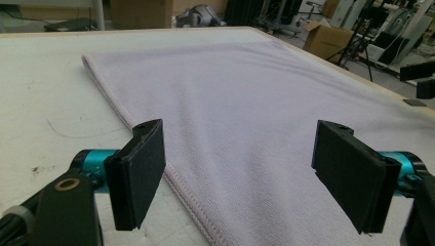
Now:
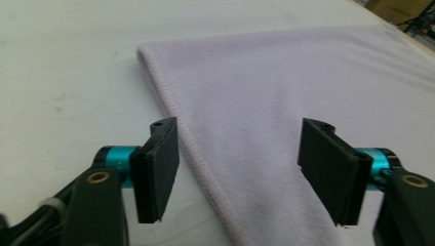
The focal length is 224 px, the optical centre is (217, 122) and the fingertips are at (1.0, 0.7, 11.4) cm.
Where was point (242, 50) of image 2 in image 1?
[158, 57]
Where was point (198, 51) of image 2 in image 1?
[125, 57]
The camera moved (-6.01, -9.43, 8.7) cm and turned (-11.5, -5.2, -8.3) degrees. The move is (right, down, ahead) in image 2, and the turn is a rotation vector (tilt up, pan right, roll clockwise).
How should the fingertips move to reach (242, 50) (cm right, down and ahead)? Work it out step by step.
In image 1: (158, 57)
Lens distortion: small
With the camera's turn undone = (158, 57) rotated by (11.5, 5.2, 8.3) degrees = (189, -1)
Shift in x = 189 - 242 = -53 px
Pixels from centre = 189 - 217 = -28 px
Depth = (focal length * move right - pixels from centre * move ahead) / shift = (224 * (-6.01) - (-28) * 8.7) / (-53) = (-1346.24 - (-243.6)) / (-53) = -1102.64 / (-53) = 20.8 cm
Right of the camera = (x - centre x) * depth / focal length = (242 - 217) * 20.8 / 224 = 2.3 cm
Down from the camera = (y - centre y) * depth / focal length = (50 - 122) * 20.8 / 224 = -6.7 cm
From the fingertips = (right, down, depth) - fingertips = (2.3, -6.7, 20.8) - (1.0, 0.7, 11.4) = (1.3, -7.4, 9.4) cm
If I closed now, would that point be between the fingertips? no
